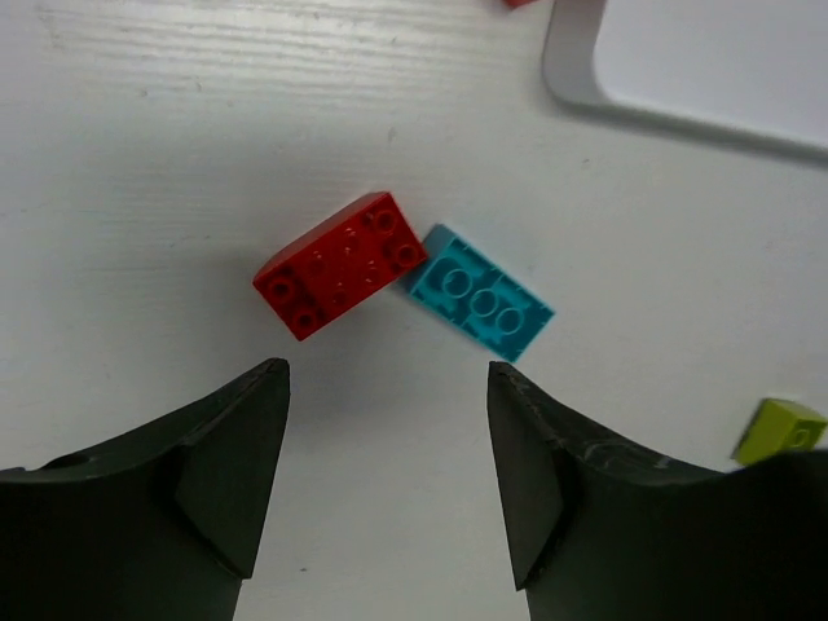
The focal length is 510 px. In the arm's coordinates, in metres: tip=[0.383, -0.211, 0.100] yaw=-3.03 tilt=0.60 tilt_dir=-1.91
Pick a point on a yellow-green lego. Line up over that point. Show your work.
Yellow-green lego: pixel (785, 426)
Going straight down, the gripper lands at: (348, 306)
Error right in the image ≈ 0.263 m
Error up in the image ≈ -0.103 m
Image right, in the arm's axes = (cos(yaw), sin(yaw)) = (cos(-3.03), sin(-3.03)) = (-0.994, -0.111)
Image up, in the arm's axes = (-sin(yaw), cos(yaw)) = (0.111, -0.994)
Move = error right × image right + error up × image up = 0.263 × (-0.994, -0.111) + (-0.103) × (0.111, -0.994) = (-0.273, 0.073) m
New position = tip + move = (0.383, -0.211) + (-0.273, 0.073) = (0.110, -0.138) m
Length of the move = √((-0.273)² + 0.073²) = 0.283 m
Lined up before moving (within 0.02 m)? 0.283 ≥ 0.02, so no
